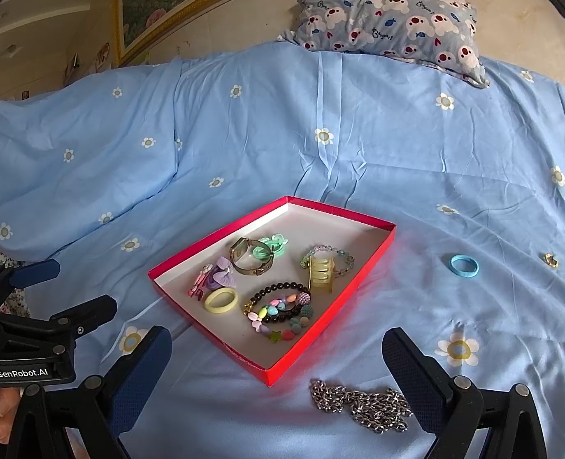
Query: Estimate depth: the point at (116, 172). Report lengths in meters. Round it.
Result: ~0.67 meters
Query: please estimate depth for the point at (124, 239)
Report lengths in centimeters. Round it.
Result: ~49 centimeters
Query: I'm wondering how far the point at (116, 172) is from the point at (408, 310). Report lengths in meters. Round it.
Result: ~0.84 meters
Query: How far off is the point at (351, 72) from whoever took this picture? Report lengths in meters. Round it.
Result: ~0.55 meters
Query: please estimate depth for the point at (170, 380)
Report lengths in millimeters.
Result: ~176 millimeters
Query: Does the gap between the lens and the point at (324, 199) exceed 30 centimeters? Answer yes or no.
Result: yes
